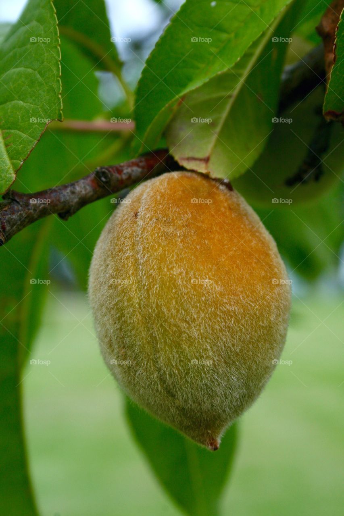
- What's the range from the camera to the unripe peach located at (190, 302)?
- About 122 mm from the camera.
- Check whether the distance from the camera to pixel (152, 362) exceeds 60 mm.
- yep
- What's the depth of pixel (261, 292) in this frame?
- The depth is 125 mm.
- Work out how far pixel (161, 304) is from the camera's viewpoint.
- Pixel (161, 304) sits about 122 mm away.
